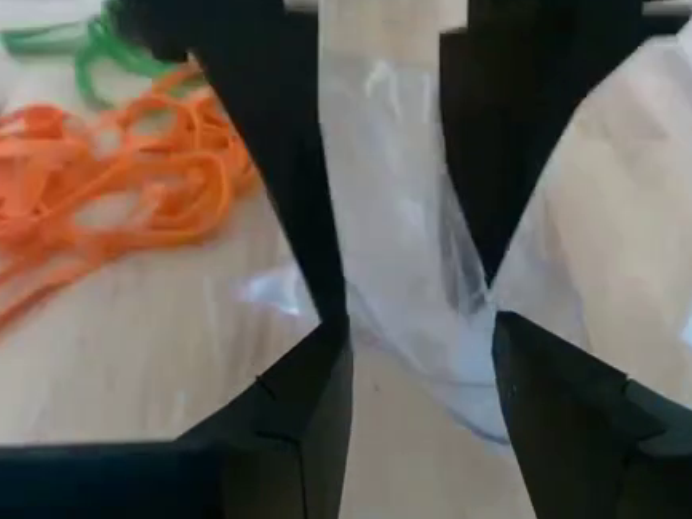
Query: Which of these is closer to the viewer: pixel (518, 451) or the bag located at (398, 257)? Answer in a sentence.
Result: When pixel (518, 451) and the bag located at (398, 257) are compared by distance to the camera, the closer is pixel (518, 451).
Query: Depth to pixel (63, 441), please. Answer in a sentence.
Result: Pixel (63, 441) lies at roughly 15.0 cm from the camera.
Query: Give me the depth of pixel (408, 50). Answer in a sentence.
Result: As far as I can tell, pixel (408, 50) is 27.7 cm from the camera.
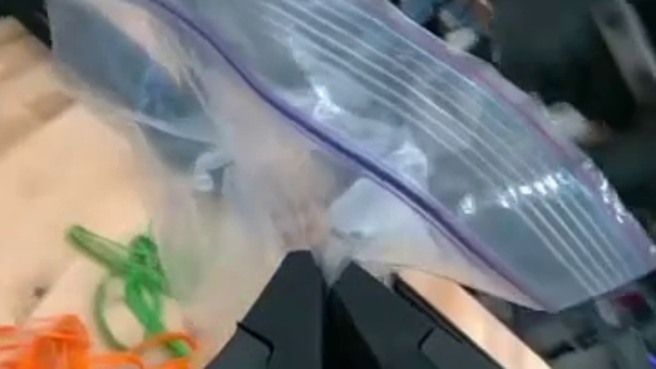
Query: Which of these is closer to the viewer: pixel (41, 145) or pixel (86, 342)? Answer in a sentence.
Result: When pixel (41, 145) and pixel (86, 342) are compared by distance to the camera, the closer is pixel (86, 342).
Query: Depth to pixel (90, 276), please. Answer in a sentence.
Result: Pixel (90, 276) lies at roughly 39.7 cm from the camera.
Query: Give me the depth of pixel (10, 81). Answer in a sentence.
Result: As far as I can tell, pixel (10, 81) is 45.2 cm from the camera.
